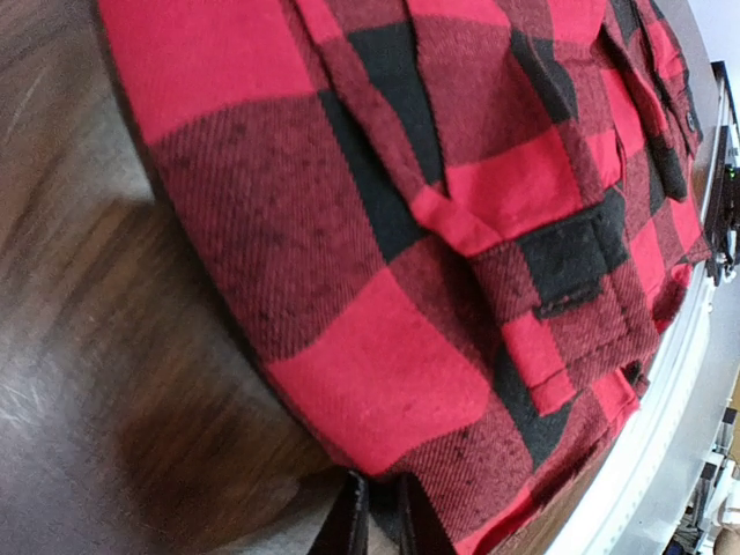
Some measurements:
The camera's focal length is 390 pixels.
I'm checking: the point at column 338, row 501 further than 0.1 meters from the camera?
Nope.
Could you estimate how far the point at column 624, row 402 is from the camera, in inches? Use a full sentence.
Measured from the camera, the point at column 624, row 402 is 6.0 inches away.
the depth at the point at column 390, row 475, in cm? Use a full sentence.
The camera is separated from the point at column 390, row 475 by 9.1 centimeters.
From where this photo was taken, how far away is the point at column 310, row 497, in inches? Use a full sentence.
The depth of the point at column 310, row 497 is 3.6 inches.
